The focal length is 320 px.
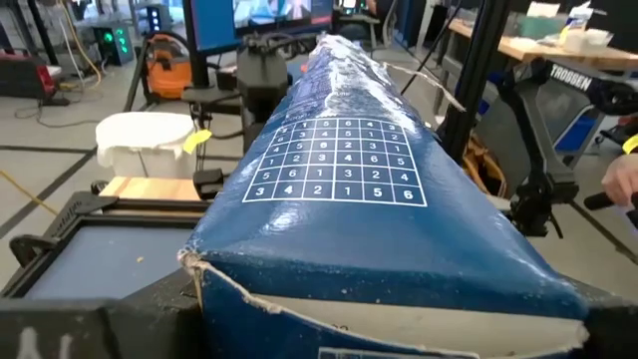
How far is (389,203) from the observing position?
0.236 feet

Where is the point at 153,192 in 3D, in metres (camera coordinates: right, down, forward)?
(-0.386, 0.024, 0.736)

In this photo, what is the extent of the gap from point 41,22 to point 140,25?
1068 mm

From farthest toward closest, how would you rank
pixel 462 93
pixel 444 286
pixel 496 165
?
pixel 496 165
pixel 462 93
pixel 444 286

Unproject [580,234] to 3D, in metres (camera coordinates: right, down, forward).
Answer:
(1.670, 0.338, 2.053)

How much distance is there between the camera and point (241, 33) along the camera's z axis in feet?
2.819

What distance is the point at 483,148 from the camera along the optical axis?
1.195 meters

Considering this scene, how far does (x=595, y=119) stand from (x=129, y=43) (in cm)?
461.2

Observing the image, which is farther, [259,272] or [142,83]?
[142,83]

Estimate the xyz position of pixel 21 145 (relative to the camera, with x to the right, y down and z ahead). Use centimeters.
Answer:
(-223.8, -27.8, 237.8)

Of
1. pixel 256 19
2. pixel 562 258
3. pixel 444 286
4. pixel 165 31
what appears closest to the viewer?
pixel 444 286

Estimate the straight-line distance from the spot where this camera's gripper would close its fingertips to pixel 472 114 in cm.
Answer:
53.0

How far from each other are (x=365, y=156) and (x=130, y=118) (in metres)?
1.799

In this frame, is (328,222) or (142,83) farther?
(142,83)

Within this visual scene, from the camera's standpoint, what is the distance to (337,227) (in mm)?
67

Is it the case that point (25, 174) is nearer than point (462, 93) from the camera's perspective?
No

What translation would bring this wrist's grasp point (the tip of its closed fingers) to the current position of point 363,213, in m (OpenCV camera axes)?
(-0.001, -0.012, -0.040)

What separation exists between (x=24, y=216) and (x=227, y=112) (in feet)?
5.654

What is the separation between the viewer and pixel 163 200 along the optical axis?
70.7 centimetres

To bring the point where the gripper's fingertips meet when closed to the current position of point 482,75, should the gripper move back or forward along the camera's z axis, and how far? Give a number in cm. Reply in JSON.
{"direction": "forward", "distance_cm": 42.1}

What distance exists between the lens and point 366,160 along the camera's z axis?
8.2cm

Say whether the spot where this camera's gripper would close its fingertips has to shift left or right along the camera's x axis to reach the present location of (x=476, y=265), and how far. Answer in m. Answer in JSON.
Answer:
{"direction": "right", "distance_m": 0.020}

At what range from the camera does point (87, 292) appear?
52.6 centimetres

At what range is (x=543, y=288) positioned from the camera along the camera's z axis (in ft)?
0.191

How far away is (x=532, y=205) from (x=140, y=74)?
339.9cm

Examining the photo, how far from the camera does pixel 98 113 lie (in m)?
2.924

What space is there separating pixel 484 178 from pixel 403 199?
1203 millimetres
